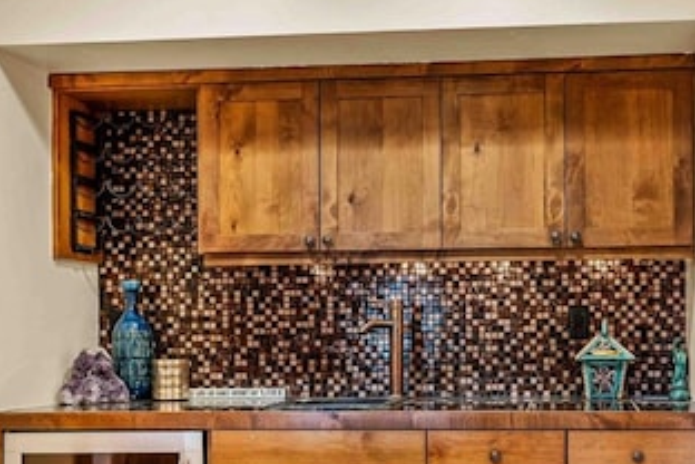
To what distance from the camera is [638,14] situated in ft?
9.50

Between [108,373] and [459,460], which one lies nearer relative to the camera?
[459,460]

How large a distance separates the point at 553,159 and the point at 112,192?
164 cm

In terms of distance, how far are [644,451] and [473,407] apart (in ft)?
1.71

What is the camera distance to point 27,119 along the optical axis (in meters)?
3.39

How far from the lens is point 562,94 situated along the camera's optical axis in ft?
10.7

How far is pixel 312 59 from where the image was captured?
3.28m

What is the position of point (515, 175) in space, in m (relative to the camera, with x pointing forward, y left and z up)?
(3.27, -0.55, 0.18)

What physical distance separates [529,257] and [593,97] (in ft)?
1.82

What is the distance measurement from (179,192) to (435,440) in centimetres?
144

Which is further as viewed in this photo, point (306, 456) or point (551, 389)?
point (551, 389)

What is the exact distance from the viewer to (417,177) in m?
3.31

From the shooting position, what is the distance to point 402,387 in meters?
3.48

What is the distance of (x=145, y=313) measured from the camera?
374 centimetres

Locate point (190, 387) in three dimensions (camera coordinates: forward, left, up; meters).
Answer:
(3.68, 0.58, -0.57)

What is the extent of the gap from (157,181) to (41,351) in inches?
31.0

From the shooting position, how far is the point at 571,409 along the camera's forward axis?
9.56ft

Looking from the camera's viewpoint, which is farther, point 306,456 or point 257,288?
point 257,288

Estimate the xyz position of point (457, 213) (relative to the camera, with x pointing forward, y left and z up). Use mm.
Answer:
(3284, -364, 60)

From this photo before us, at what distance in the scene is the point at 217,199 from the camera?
11.1ft

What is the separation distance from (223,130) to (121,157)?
0.59 meters
